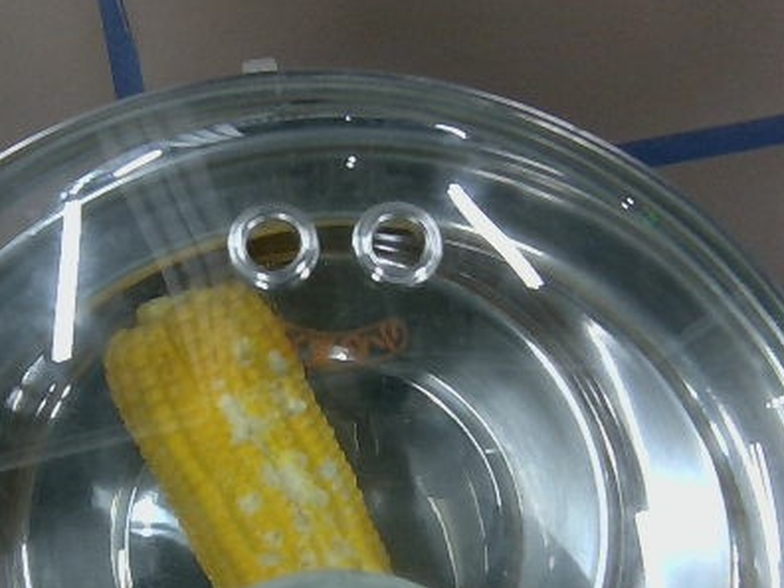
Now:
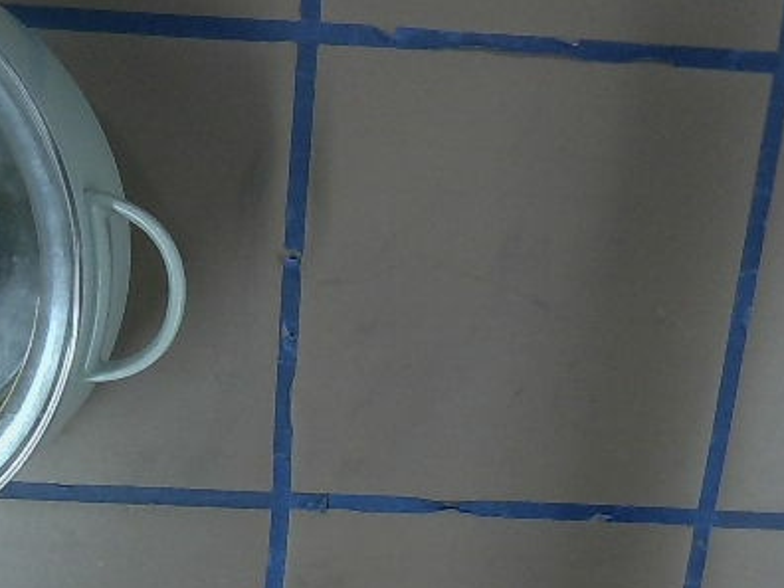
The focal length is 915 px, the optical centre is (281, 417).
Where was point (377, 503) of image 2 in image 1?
out of view
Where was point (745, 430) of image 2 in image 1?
out of view
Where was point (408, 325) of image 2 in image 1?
out of view
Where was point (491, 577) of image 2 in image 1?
out of view
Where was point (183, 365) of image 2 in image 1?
out of view
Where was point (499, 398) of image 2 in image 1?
out of view
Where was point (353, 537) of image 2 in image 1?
out of view
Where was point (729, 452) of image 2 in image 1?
out of view
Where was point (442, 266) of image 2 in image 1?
out of view
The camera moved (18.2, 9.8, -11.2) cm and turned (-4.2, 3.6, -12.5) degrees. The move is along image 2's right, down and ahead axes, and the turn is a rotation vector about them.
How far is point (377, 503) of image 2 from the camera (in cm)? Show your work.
Same point in image 1: out of view, so can't triangulate
Depth ≈ 50.2 cm
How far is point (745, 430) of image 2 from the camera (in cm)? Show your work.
Same point in image 1: out of view, so can't triangulate
Depth ≈ 49.9 cm
